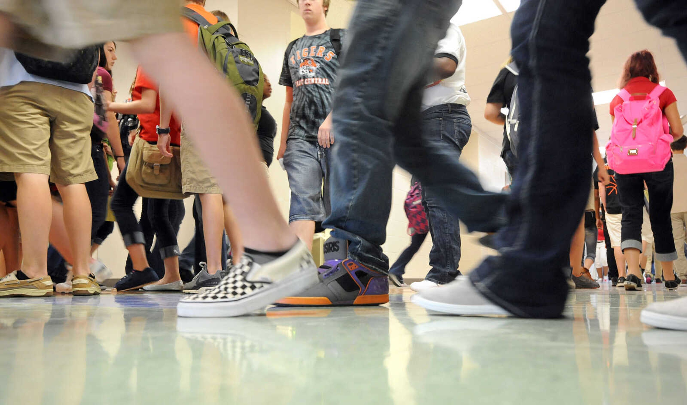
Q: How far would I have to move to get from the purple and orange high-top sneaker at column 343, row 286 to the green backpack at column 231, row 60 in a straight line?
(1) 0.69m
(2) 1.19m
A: 2
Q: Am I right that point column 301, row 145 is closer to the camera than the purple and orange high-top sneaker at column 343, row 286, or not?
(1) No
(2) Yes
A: 1
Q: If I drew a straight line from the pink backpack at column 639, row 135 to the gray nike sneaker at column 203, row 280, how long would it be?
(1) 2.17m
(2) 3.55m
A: 1
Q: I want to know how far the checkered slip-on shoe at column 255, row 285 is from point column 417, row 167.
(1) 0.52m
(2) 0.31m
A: 1
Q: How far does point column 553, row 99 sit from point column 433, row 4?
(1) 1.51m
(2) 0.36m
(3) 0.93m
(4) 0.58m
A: 2
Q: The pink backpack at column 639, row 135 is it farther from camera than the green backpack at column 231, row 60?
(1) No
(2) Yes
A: 2
